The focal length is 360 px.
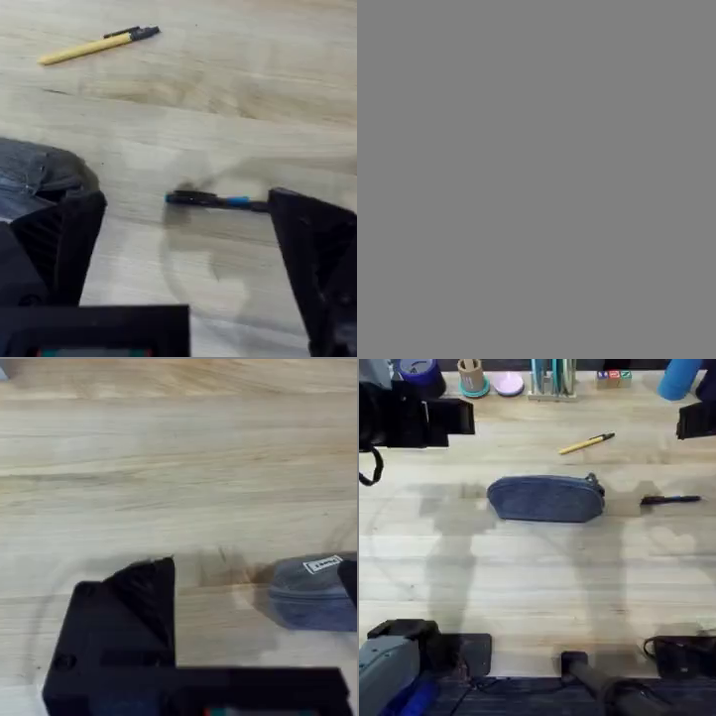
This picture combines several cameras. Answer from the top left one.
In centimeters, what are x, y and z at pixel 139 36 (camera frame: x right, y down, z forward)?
(-4.4, -16.1, 40.8)

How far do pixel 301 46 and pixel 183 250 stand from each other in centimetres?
25.9

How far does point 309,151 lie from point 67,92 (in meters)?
0.28

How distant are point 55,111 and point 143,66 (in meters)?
0.12

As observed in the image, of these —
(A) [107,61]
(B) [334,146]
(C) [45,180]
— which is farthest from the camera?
(A) [107,61]

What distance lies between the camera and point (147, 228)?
1.338ft

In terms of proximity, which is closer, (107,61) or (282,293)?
(282,293)

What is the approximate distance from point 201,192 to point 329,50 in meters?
0.21

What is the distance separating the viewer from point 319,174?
388mm

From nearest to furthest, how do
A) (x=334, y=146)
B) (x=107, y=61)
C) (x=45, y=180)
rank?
(x=45, y=180), (x=334, y=146), (x=107, y=61)

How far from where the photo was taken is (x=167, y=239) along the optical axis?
0.41 metres

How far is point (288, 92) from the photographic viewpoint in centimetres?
39.4

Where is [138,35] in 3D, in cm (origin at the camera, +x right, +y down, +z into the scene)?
(-4.5, -16.2, 40.7)

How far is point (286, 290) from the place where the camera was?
1.278 ft

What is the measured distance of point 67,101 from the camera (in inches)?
16.60

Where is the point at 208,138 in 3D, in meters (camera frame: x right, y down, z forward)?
(0.034, -0.045, 0.402)

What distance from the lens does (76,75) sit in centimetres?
42.1

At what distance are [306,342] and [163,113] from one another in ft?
0.96

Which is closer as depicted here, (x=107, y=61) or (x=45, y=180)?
(x=45, y=180)

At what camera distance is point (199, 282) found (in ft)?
1.31

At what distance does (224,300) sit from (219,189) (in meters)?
0.12

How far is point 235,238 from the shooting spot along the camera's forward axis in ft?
1.30
